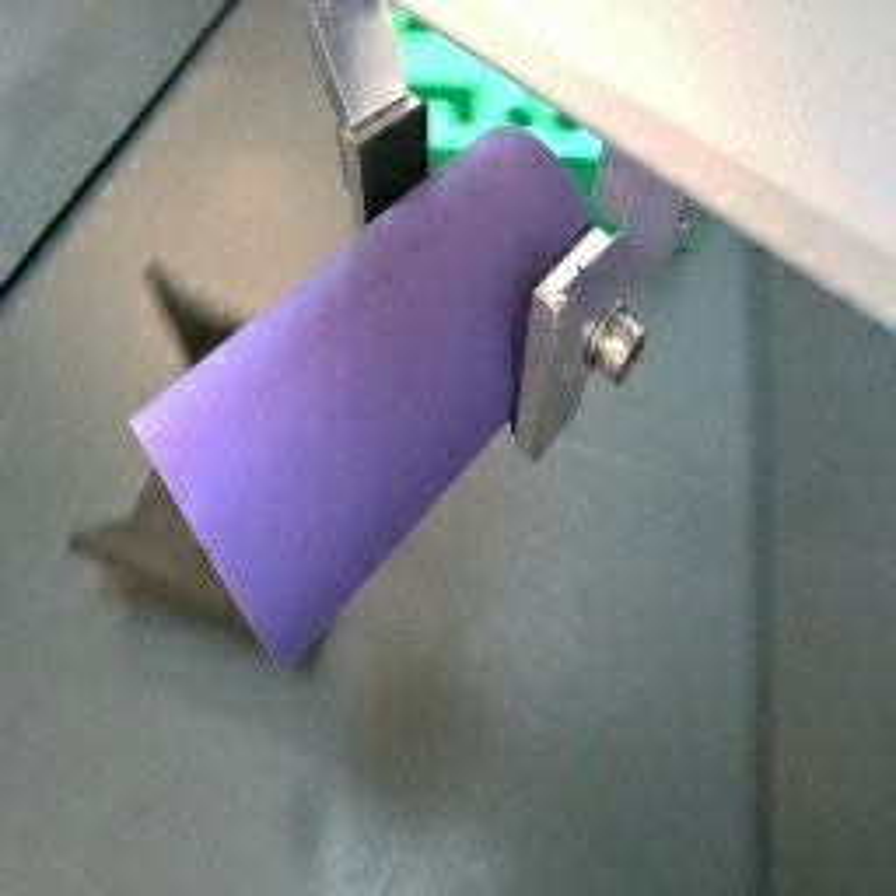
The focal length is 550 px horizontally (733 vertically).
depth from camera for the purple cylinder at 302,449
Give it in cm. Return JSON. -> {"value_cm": 10.2}
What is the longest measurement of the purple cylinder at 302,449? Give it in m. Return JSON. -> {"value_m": 0.085}
